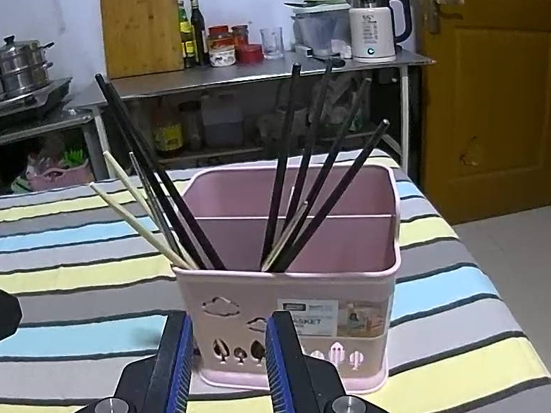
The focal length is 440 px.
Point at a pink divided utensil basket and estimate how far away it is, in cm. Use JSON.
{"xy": [335, 289], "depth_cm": 25.4}
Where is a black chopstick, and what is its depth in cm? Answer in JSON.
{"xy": [292, 250], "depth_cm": 27.1}
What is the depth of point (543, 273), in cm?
131.1
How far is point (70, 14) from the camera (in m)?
1.56
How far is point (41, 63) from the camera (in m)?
1.40
